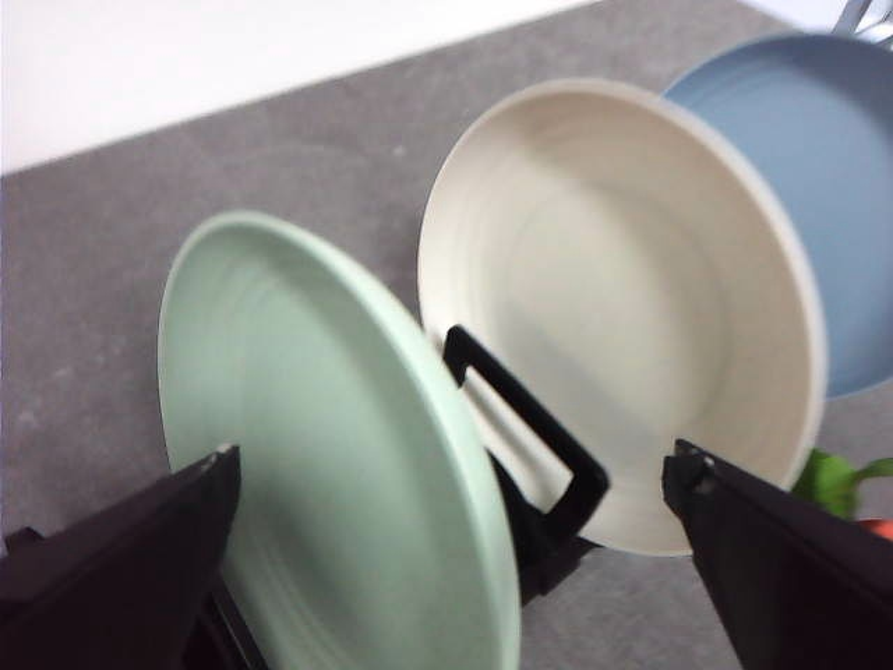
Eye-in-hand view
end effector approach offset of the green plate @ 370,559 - 2.6in
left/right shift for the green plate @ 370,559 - 1.2in to the left
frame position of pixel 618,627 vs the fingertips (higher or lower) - lower
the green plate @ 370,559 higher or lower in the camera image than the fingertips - lower
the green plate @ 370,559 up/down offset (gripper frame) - 3.1in down
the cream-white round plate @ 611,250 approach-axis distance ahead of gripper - 5.9in
